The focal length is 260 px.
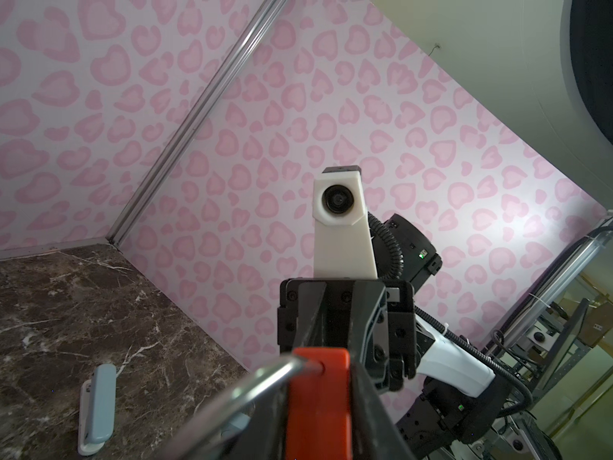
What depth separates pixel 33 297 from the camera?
1.626 feet

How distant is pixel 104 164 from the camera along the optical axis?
1.999ft

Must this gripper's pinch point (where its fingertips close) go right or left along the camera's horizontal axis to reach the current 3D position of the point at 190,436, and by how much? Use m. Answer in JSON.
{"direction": "left", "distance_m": 0.031}

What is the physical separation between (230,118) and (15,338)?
0.61m

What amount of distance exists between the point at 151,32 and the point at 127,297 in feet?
1.76

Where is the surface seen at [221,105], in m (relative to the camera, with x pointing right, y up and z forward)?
(-0.240, 0.328, 0.740)

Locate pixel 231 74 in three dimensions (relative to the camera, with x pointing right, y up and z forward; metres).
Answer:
(-0.203, 0.395, 0.710)

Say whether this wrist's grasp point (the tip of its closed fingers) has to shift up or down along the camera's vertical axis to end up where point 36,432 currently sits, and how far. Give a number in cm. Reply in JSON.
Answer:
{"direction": "down", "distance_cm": 20.5}

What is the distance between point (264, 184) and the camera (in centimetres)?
75.3

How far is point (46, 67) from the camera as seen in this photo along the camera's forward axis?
41.1 centimetres

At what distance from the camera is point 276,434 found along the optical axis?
65 millimetres

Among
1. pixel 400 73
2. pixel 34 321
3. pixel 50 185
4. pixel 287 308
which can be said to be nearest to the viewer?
pixel 287 308

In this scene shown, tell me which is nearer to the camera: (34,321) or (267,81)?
(34,321)

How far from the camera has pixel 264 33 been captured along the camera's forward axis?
2.311ft

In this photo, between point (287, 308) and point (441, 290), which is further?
point (441, 290)

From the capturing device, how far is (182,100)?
672 mm

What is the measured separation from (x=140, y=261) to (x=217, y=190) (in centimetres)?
31.8

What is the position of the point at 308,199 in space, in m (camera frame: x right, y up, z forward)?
(0.007, 0.082, 0.744)

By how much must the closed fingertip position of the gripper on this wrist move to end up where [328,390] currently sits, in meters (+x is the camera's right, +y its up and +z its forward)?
(0.004, 0.000, -0.008)

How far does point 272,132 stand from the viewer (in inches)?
28.94

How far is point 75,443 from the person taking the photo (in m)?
0.38

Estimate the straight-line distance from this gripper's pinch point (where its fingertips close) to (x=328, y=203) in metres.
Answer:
0.11

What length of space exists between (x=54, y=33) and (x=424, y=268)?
1.950ft

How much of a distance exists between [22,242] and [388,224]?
745mm

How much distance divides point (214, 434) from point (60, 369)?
0.55 metres

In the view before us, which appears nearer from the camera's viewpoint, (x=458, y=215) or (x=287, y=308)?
(x=287, y=308)

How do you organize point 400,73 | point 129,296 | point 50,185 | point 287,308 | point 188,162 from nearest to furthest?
point 287,308, point 50,185, point 129,296, point 400,73, point 188,162
